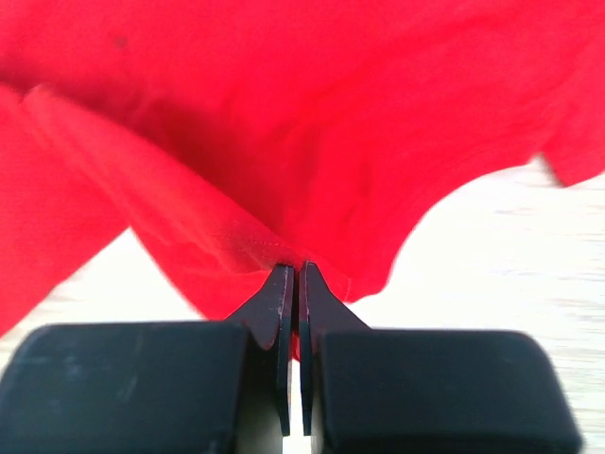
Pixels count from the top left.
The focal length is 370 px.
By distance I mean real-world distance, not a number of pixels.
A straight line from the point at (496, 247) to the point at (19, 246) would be 36 cm long.
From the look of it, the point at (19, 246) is 28 cm from the camera.
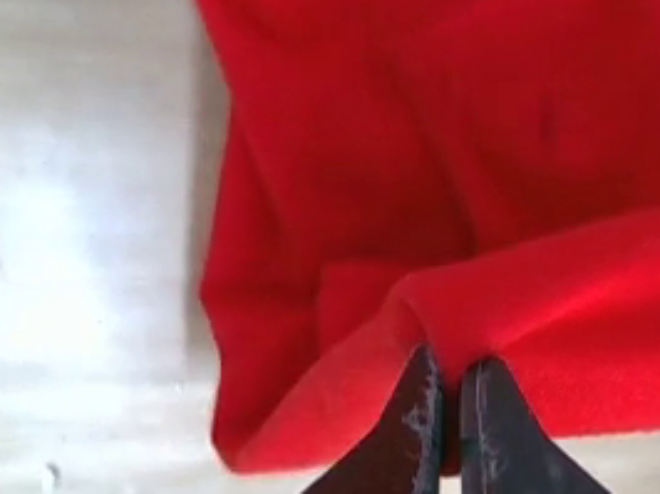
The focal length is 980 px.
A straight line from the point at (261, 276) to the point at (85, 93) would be 7 cm long.
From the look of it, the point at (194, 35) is 27 cm from the camera.
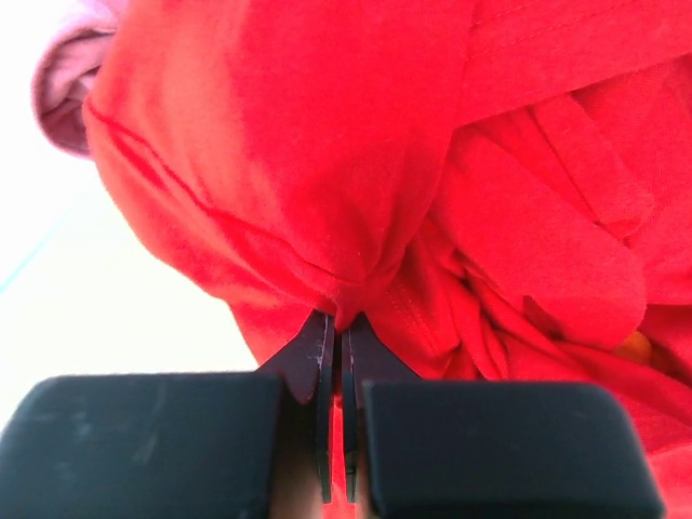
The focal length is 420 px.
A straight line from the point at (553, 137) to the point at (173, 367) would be 39 cm long.
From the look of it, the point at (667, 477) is 13 cm from the camera.
